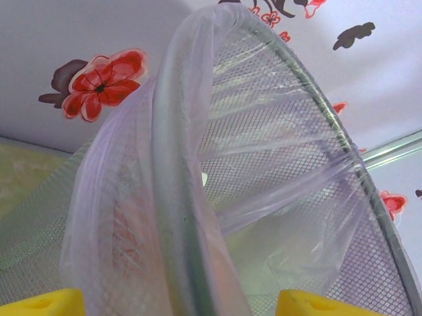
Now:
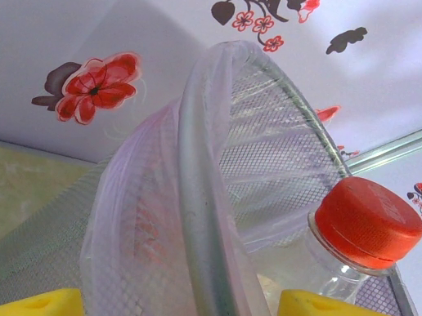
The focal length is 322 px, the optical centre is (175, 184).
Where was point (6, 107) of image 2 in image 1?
[14, 104]
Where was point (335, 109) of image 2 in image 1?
[343, 105]
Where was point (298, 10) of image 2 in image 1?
[304, 5]
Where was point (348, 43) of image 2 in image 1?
[356, 39]
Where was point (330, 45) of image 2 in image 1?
[338, 40]
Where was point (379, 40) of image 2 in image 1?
[388, 37]
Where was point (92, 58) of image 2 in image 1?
[98, 55]
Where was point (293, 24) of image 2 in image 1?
[299, 19]
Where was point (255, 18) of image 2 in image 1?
[261, 14]
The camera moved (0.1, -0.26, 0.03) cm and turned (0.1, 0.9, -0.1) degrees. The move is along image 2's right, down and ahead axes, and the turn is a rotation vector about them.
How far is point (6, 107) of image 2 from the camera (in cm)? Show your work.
In image 1: (14, 104)
Lens distortion: small
Corrected for the turn = (14, 104) rotated by (-0.1, -0.9, 0.1) degrees = (8, 104)
Disparity in y = 104 − 107 = -3 px, too small to triangulate
Depth by eye ≈ 32.4 cm
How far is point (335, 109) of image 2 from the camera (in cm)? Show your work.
In image 1: (343, 105)
Lens distortion: small
Corrected for the turn = (343, 105) rotated by (-0.1, -0.9, 0.1) degrees = (337, 107)
Disparity in x = 337 − 335 = 2 px, too small to triangulate
Depth by eye ≈ 48.4 cm
